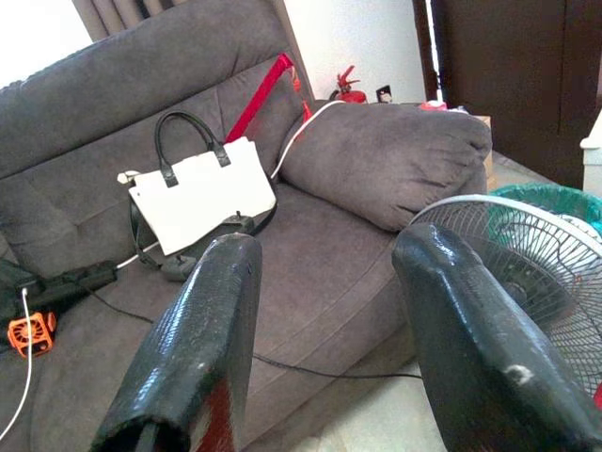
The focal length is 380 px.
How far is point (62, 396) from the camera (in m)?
0.618
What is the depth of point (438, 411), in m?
0.081
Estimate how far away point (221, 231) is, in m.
0.788
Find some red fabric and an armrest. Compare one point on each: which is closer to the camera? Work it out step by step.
Red fabric: pixel (283, 63), depth ≈ 94.8 cm
Armrest: pixel (381, 160), depth ≈ 70.6 cm
Compare the depths: 70.6 < 94.8
Closer to the camera: armrest
